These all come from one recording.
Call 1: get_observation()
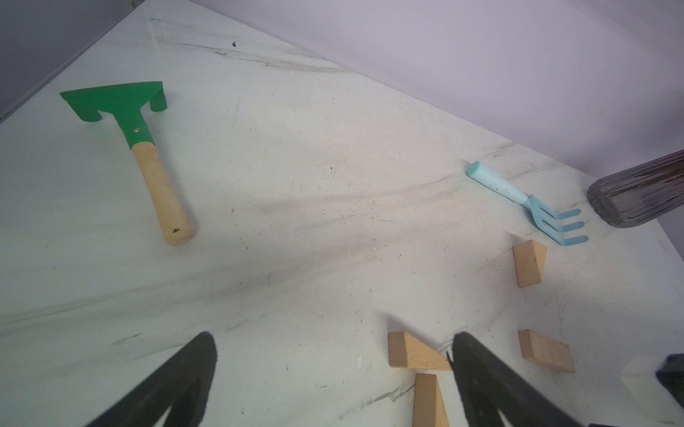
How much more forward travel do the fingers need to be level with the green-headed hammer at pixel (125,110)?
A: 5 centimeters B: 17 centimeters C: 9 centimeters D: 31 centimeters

B

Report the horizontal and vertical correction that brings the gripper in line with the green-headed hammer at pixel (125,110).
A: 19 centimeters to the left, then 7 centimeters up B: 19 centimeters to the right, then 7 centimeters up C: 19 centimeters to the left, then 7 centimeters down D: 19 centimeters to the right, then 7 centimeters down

A

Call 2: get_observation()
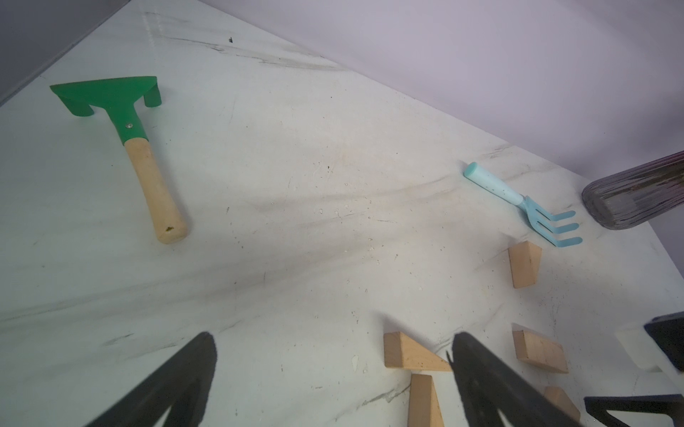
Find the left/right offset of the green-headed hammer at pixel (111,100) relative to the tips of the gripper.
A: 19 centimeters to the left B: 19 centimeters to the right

A

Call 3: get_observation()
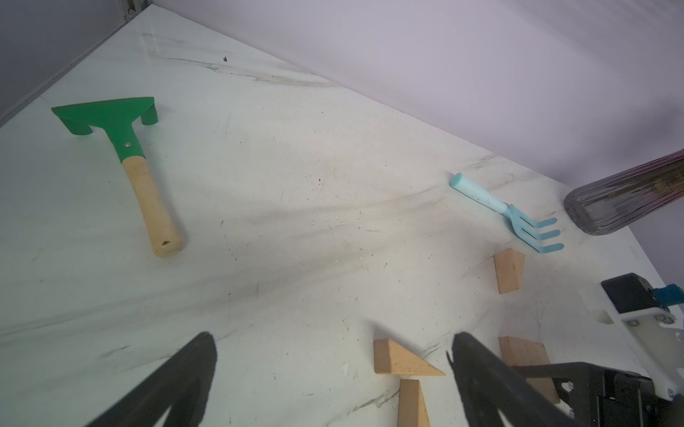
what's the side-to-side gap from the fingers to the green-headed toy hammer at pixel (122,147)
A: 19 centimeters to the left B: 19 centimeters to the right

A

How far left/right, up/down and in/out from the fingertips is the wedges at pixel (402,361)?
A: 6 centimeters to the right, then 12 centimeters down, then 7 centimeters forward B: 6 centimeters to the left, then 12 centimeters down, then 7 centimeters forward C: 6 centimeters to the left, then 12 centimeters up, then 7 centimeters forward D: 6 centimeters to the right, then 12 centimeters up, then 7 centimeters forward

A

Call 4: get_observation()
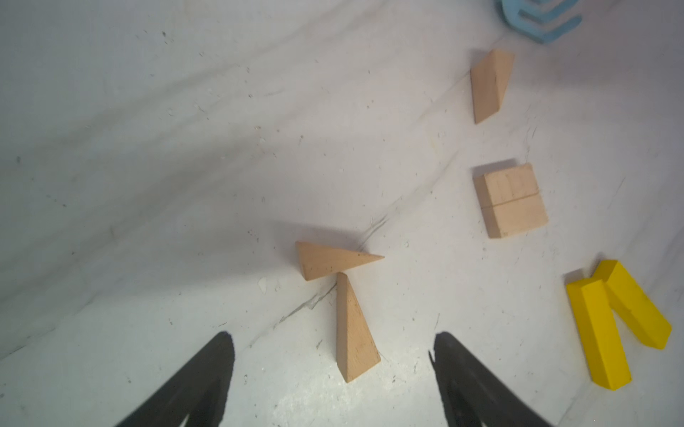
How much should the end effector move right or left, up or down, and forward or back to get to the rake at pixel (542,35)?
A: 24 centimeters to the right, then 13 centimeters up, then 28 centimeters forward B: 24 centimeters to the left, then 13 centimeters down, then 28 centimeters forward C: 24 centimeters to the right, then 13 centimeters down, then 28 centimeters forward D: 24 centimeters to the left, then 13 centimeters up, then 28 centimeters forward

A

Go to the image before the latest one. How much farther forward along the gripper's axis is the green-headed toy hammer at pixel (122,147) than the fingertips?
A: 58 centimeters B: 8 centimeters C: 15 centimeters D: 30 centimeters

C

